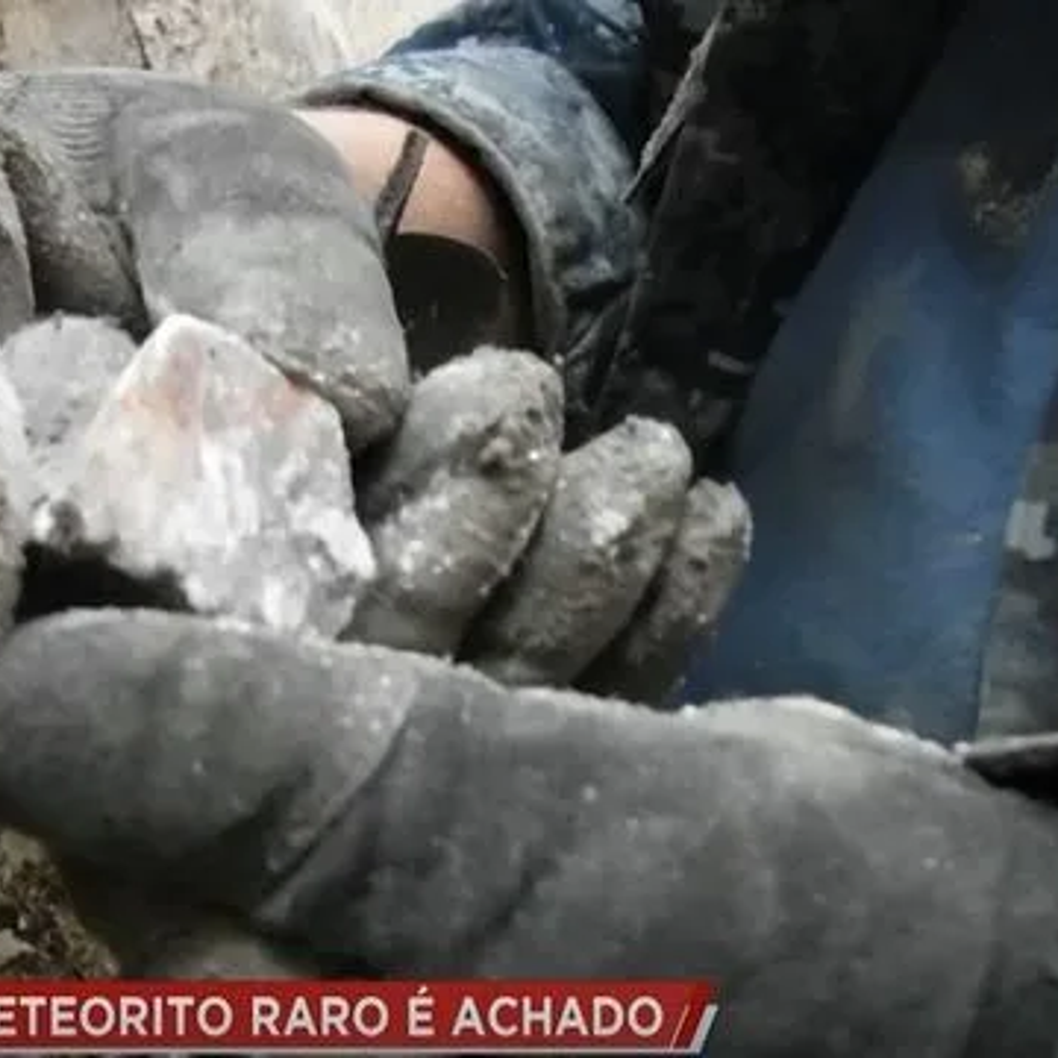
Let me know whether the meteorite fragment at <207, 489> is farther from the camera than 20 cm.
yes
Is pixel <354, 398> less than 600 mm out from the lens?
yes
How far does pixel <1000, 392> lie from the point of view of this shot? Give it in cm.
46.7 cm
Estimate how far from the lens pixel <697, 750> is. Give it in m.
0.372 m
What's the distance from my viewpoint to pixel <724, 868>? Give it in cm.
36.5 cm
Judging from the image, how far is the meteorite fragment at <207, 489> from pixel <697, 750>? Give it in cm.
7.2 cm
